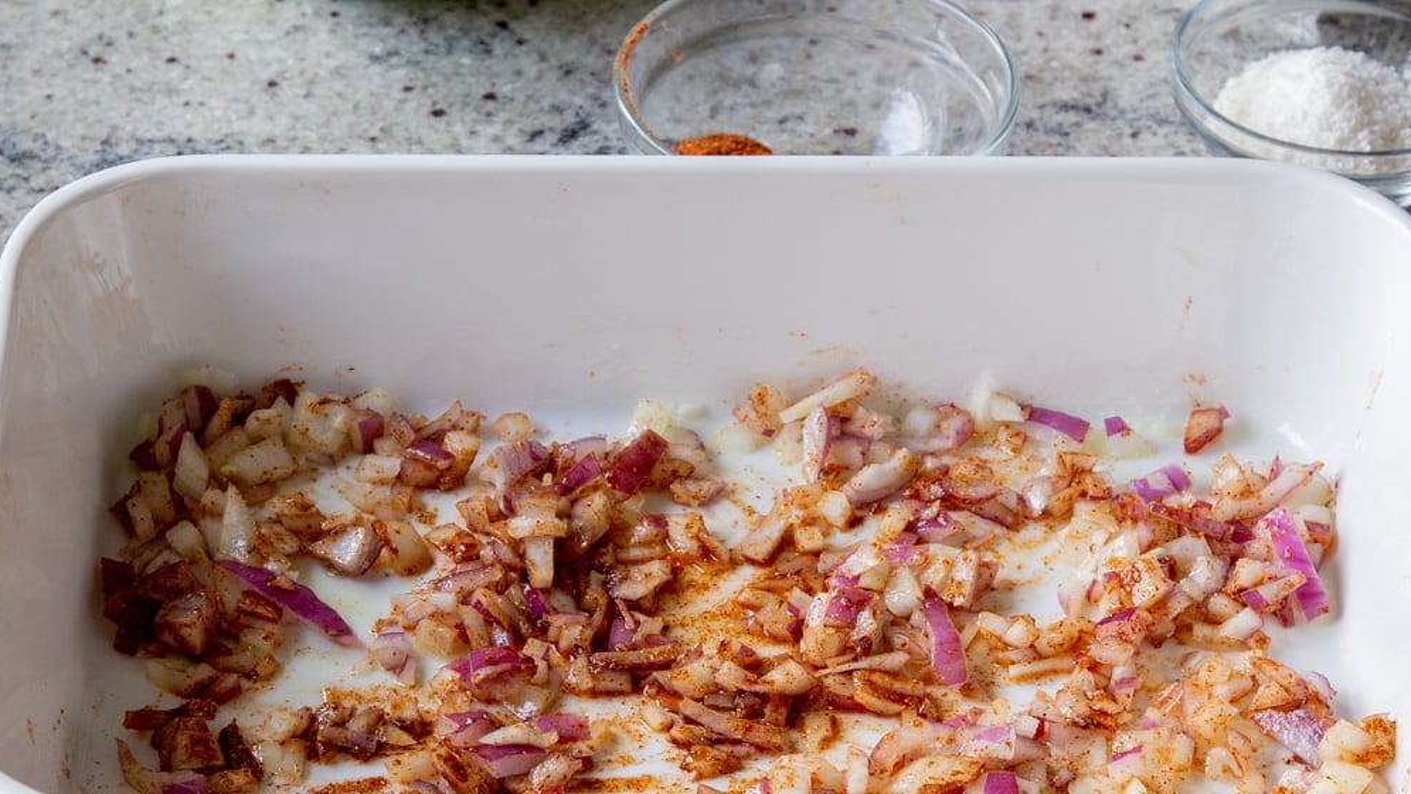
Need depth of the spot at pixel (1251,518) from the camera.
(A) 58.0 cm
(B) 33.2 cm
(C) 101.1 cm
(D) 19.1 cm

(A) 58.0 cm

Range to the chopped red onion @ (292,599)?
(A) 102.7 cm
(B) 56.5 cm
(C) 186.9 cm

(B) 56.5 cm

Find out if the spot at pixel (1013,540) is farther than 80 cm from the camera
(A) Yes
(B) No

(B) No

